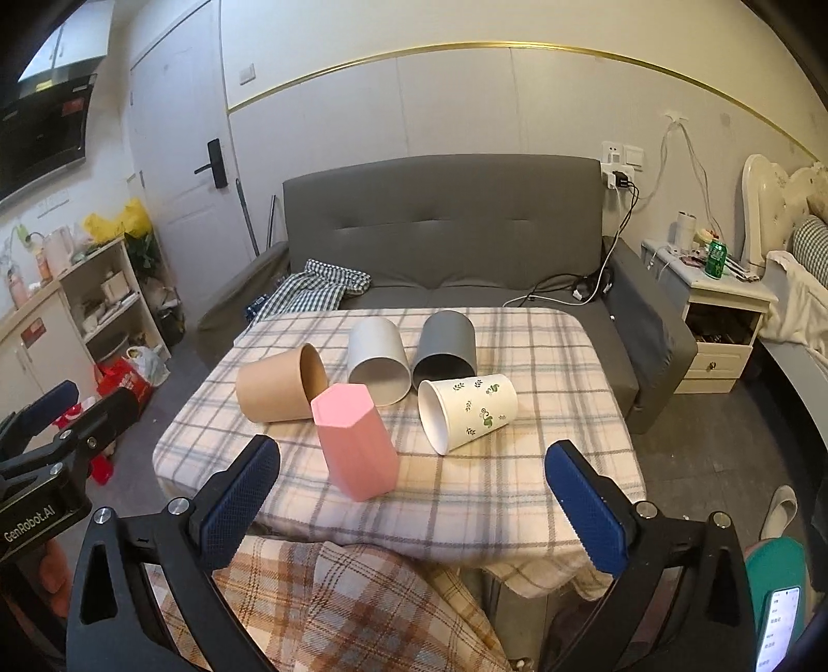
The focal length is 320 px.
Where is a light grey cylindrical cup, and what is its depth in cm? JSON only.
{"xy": [377, 359], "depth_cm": 33.4}
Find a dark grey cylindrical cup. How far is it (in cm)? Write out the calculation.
Location: (445, 346)
Edge pixels: (416, 350), (476, 347)
Apparent size = √((476 - 416)² + (350 - 347)²) = 60 px
Actual size ≈ 6.7 cm
Depth = focal length · actual size / apparent size = 320 · 6.7 / 60 = 35.7 cm
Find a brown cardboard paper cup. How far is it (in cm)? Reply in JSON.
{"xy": [279, 383], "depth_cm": 30.9}
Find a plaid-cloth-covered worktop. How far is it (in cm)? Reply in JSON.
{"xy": [517, 495], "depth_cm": 25.2}
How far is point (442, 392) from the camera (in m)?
0.283
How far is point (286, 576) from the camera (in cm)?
18.1
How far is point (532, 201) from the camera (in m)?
0.894
